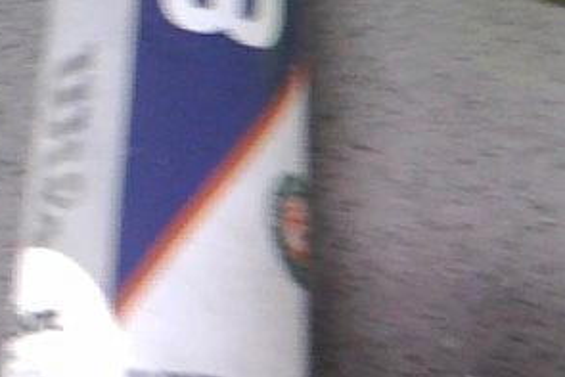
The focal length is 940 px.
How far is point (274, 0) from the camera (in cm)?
26.0
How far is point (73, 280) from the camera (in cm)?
21.9
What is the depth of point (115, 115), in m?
0.233
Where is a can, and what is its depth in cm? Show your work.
Position in the image: (177, 305)
Edge pixels: (14, 267), (301, 276)
Apparent size = √((301 - 14)² + (276 - 267)²) = 287 px
Real size ≈ 7.1 cm
Depth = focal length · real size / apparent size = 940 · 7.1 / 287 = 23.3 cm
